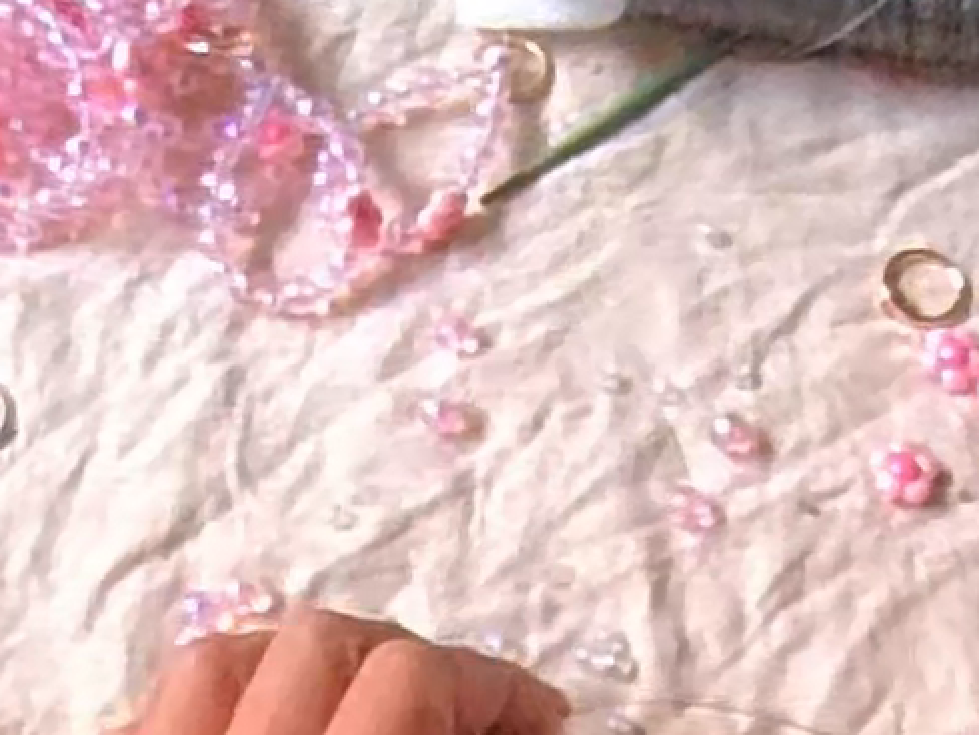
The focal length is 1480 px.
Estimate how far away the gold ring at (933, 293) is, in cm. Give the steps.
Edge pixels: (881, 288), (973, 288)
Physical span: about 2.4 cm
Span in the image = 973 - 881 = 92 px
Distance = focal length * physical span / span in the image = 1480 * 2.4 / 92 = 38.6 cm
